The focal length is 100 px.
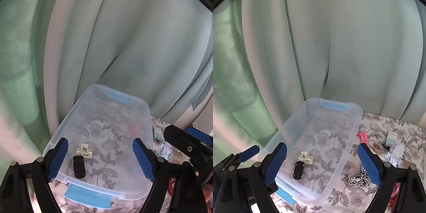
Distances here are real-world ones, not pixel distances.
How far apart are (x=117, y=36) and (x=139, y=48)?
0.087m

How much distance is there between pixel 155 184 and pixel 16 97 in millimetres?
305

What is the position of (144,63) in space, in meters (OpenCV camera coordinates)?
(0.146, -0.165, 0.344)

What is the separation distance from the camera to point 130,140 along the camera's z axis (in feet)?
1.239

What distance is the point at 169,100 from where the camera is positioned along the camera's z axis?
45.4 cm

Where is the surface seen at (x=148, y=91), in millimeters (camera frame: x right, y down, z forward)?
(198, -72, 445)

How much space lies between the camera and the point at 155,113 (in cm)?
53.7

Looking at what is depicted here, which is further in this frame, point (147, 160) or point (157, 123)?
point (157, 123)

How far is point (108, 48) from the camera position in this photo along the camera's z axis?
0.305 meters

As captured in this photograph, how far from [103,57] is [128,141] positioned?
0.331 m

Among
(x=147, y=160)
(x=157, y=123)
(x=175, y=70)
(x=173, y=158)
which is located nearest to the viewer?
(x=147, y=160)

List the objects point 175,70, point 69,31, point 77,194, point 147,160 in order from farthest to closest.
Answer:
point 175,70, point 69,31, point 77,194, point 147,160

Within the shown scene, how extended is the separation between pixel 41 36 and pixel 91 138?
1.162 ft

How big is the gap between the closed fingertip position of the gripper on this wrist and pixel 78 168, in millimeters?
172

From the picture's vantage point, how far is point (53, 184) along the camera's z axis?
189 mm

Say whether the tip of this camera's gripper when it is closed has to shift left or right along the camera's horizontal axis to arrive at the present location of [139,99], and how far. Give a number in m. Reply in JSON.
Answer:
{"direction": "right", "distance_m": 0.110}

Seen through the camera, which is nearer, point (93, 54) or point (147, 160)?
point (147, 160)

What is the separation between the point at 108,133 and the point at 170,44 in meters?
0.436

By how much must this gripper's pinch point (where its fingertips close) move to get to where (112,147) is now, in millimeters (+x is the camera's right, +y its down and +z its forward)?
(30, 104, 212)

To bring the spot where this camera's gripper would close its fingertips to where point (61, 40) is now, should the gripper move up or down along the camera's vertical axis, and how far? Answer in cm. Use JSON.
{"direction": "up", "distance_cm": 21.2}

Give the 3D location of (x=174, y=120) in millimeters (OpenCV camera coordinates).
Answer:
(463, 87, 561)

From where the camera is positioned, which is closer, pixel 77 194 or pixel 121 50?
pixel 77 194

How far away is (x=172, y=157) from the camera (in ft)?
0.921

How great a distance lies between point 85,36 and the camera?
25.6 centimetres

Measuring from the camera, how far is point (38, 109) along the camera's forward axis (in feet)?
0.979

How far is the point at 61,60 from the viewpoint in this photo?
271 millimetres
